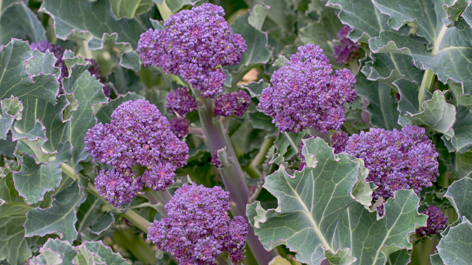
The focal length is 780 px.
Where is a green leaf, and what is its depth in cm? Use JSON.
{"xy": [253, 48], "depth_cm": 60.6}
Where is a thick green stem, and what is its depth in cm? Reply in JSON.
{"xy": [95, 193], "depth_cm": 55.9}
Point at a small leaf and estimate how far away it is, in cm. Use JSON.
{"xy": [57, 215], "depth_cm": 55.1}
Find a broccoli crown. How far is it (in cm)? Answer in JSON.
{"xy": [194, 47], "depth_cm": 53.3}
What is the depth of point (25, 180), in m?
0.535
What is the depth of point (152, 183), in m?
0.508
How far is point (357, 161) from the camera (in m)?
0.489
